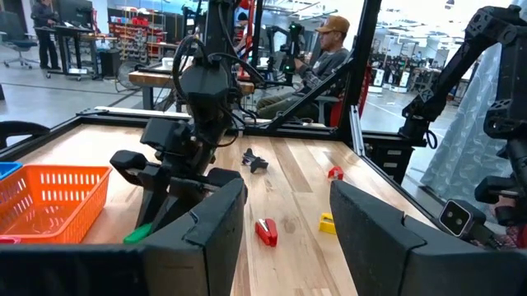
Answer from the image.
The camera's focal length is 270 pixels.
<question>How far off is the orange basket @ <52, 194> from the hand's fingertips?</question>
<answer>Looks like 411 mm.</answer>
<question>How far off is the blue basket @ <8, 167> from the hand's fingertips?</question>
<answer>Looks like 421 mm.</answer>
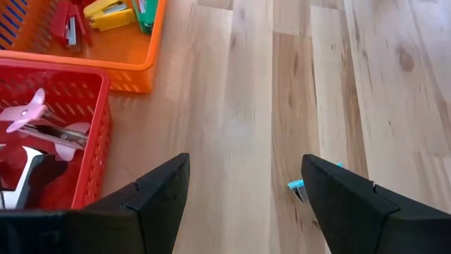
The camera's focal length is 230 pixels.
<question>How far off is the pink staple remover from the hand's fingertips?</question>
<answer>Looks like 131 mm.</answer>
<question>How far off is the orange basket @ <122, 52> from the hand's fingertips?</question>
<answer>Looks like 167 mm.</answer>
